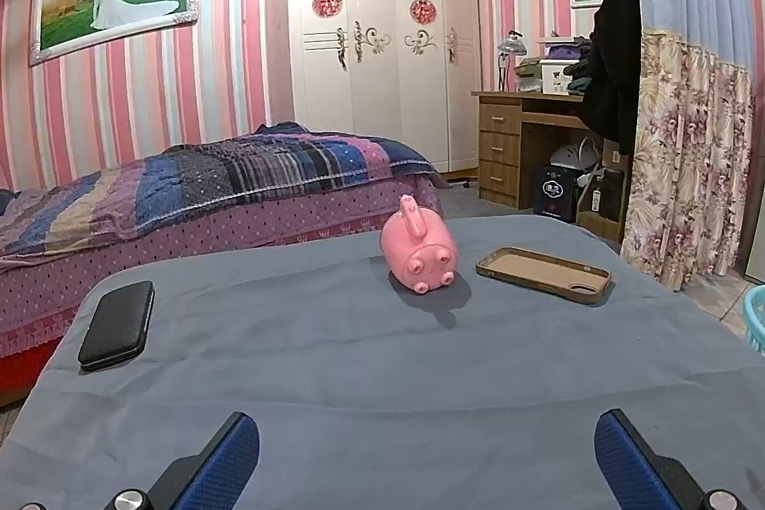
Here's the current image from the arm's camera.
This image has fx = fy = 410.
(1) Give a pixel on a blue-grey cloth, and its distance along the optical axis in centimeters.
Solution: x=425, y=384, 30.6 centimetres
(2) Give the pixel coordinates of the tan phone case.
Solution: x=545, y=275
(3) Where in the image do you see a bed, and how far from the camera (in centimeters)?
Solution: x=172, y=197, 102.6 centimetres
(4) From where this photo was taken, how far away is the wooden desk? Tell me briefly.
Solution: Depth: 231.9 centimetres.
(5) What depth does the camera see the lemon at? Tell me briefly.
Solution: I'd need a view that shows the lemon, and this one doesn't.
